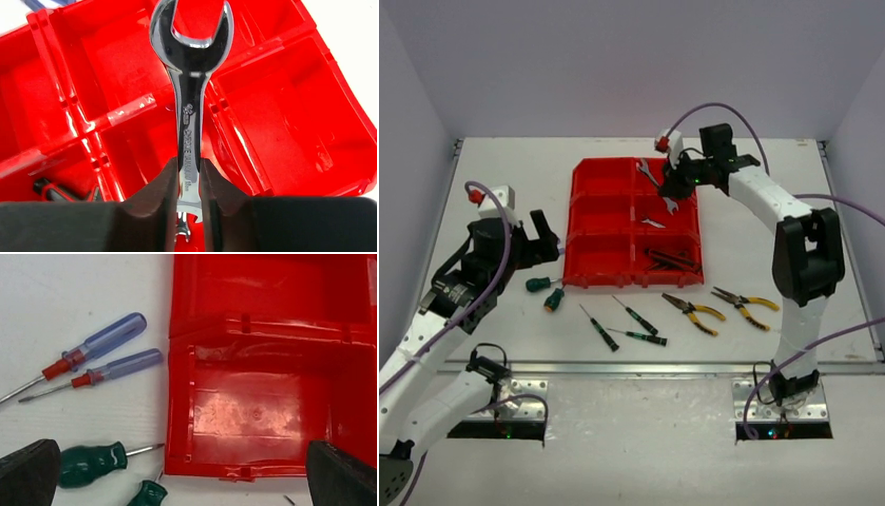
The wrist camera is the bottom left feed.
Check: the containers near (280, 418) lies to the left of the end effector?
No
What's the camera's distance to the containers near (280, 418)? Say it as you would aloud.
Three hundred ninety-eight millimetres
